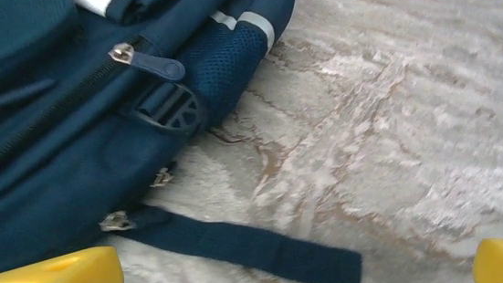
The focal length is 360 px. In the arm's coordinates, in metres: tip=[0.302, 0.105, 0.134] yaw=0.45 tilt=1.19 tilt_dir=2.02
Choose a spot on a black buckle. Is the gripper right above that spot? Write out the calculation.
Black buckle: pixel (172, 107)
Spot straight below the gripper: below the picture
Offset right in the picture ≈ -0.071 m
Offset up in the picture ≈ 0.111 m
Picture right, in the arm's axes = (cos(yaw), sin(yaw)) = (cos(0.45), sin(0.45)) = (0.900, 0.435)
Picture up, in the arm's axes = (-sin(yaw), cos(yaw)) = (-0.435, 0.900)
Move = offset right × picture right + offset up × picture up = -0.071 × (0.900, 0.435) + 0.111 × (-0.435, 0.900) = (-0.112, 0.069) m
Goal = tip + move = (0.302, 0.105) + (-0.112, 0.069) = (0.190, 0.174) m
Distance to move = √((-0.112)² + 0.069²) = 0.132 m
Lined up (within 0.02 m)? 0.132 ≥ 0.02, so no
